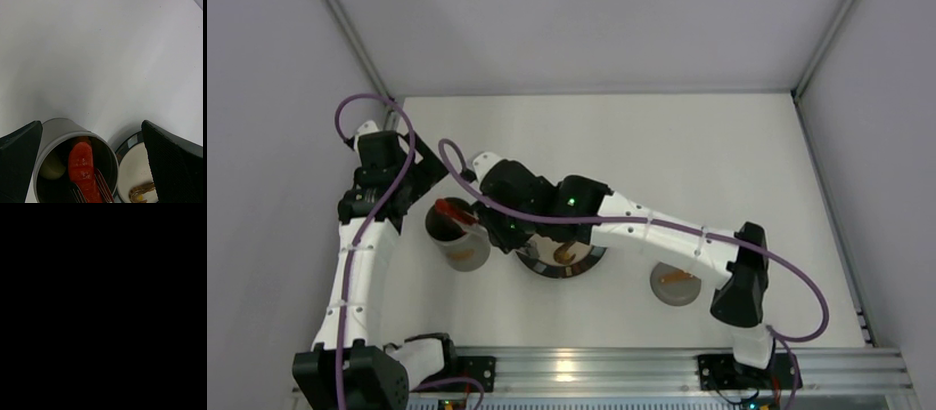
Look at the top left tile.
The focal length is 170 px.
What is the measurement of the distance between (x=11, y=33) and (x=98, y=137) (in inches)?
9.82

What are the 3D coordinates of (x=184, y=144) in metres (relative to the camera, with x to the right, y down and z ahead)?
(0.044, 0.023, 0.095)

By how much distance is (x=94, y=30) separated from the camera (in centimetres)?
36.2

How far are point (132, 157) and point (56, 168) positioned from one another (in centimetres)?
19.8

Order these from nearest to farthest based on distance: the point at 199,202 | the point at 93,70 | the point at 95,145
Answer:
the point at 199,202, the point at 95,145, the point at 93,70

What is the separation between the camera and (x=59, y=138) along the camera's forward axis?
0.625 feet

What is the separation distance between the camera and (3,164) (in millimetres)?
83

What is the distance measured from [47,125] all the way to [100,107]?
12.2 centimetres

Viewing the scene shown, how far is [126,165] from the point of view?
38.9 cm

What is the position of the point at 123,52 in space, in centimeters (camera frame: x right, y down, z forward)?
(4.9, -10.9, 39.1)

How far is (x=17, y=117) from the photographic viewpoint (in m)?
0.307

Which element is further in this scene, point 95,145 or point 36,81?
point 36,81

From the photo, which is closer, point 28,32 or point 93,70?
point 28,32

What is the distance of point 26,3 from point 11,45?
85 millimetres

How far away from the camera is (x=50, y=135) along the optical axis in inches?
8.87

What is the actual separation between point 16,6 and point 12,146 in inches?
12.05

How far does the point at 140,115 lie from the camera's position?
41.4 cm

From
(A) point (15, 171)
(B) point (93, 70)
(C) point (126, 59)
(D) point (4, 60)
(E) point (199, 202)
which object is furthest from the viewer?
(C) point (126, 59)

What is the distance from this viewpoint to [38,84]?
320 mm

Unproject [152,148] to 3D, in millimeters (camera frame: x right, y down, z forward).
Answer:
(36, 33, 126)

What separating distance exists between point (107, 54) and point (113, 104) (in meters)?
0.108

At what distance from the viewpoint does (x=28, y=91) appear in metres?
0.314

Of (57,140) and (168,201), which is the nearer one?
(168,201)
